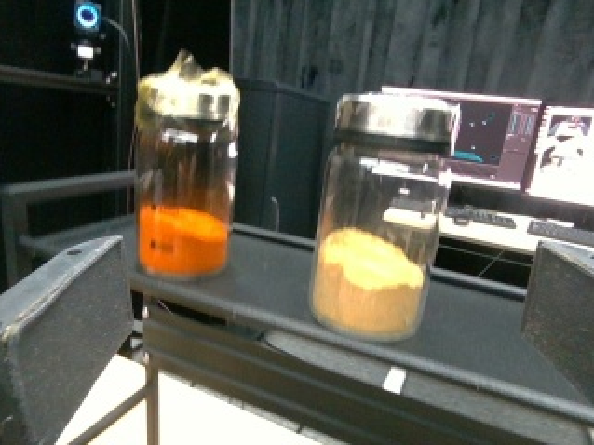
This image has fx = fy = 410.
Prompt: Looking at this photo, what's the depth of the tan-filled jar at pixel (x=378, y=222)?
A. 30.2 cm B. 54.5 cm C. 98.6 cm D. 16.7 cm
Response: D.

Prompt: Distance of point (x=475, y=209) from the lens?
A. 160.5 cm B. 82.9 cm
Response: A.

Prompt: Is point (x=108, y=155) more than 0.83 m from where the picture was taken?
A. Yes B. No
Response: A.

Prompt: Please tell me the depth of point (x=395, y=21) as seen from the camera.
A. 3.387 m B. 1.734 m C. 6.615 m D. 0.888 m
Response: B.

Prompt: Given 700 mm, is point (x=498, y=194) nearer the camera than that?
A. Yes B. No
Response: B.

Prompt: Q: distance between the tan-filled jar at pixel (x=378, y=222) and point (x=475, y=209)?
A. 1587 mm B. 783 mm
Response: A.

